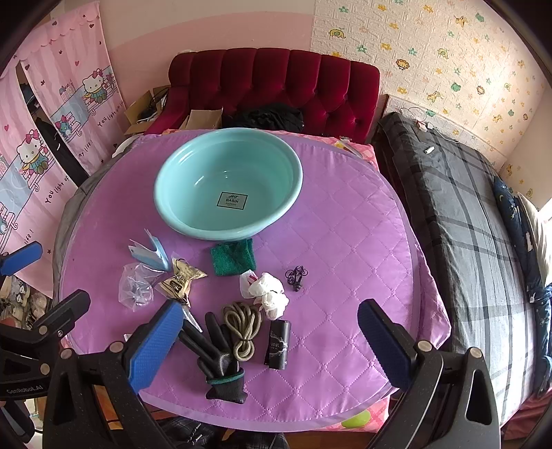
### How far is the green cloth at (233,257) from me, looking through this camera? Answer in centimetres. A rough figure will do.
38 centimetres

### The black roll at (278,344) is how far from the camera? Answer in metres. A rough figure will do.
0.29 metres

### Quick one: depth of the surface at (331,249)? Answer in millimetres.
387 millimetres

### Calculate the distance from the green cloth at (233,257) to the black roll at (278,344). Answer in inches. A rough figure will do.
7 inches

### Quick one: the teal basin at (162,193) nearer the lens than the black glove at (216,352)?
No

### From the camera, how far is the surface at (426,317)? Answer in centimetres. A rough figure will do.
30 centimetres

